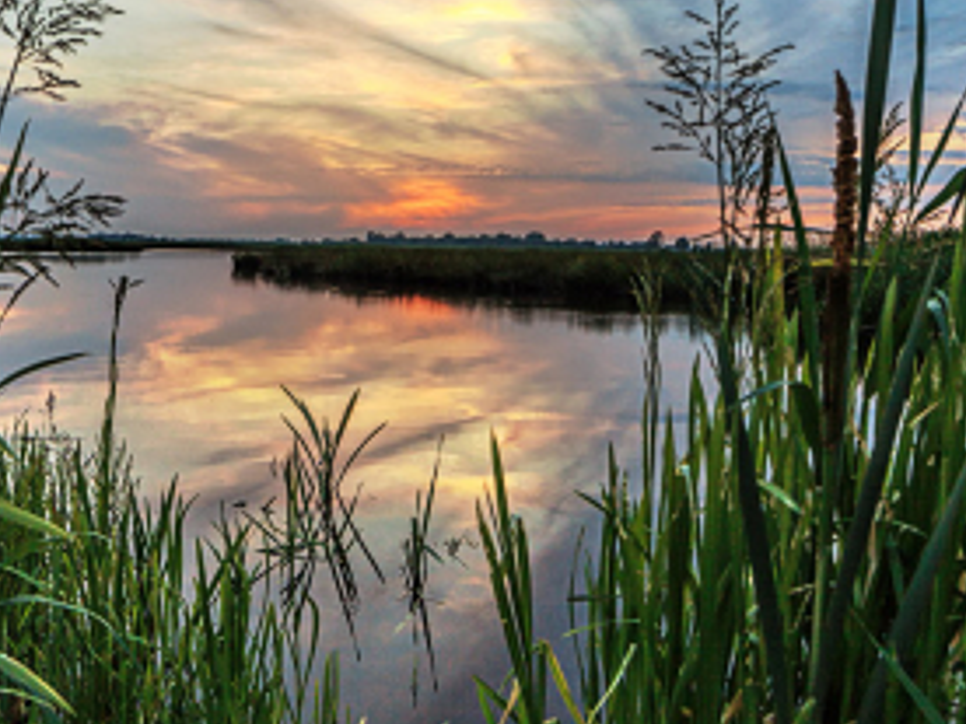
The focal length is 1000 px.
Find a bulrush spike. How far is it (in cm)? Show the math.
Pixel: (841, 264)
Edge pixels: (831, 442), (841, 75)
Size in the image = √((841 - 831)² + (442 - 75)²) = 367 px
Actual size ≈ 29.0 cm
Depth = focal length × actual size / size in the image = 1000 × 29.0 / 367 = 79.0 cm
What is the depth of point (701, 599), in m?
0.911
